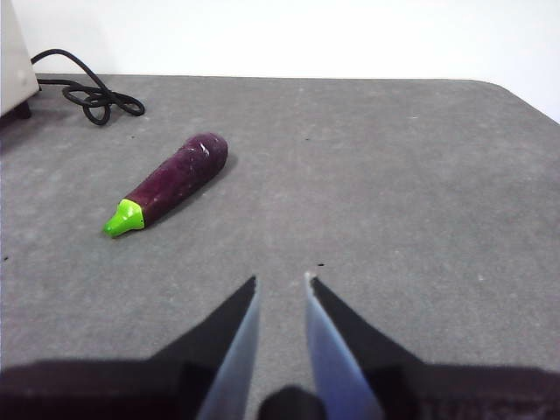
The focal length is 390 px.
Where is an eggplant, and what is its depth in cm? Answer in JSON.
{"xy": [195, 164], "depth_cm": 38.2}
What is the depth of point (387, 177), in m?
0.434
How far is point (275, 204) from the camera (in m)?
0.383
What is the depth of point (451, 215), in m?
0.373
